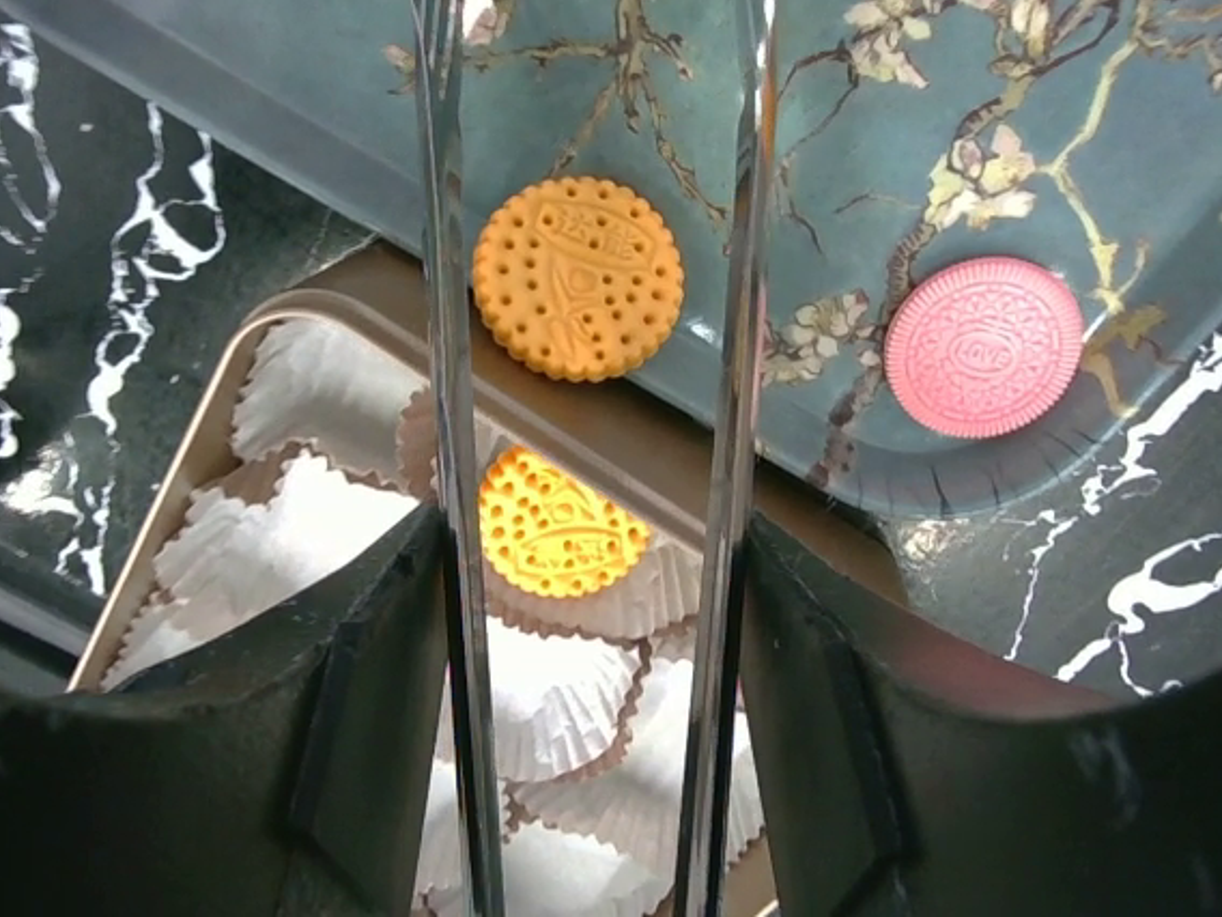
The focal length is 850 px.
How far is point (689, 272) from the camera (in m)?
0.207
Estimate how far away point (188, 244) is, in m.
0.227
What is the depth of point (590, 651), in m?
0.232
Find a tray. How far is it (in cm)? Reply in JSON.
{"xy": [1035, 76], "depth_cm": 18.0}
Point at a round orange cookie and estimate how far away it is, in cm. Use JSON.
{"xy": [577, 259], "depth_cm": 18.8}
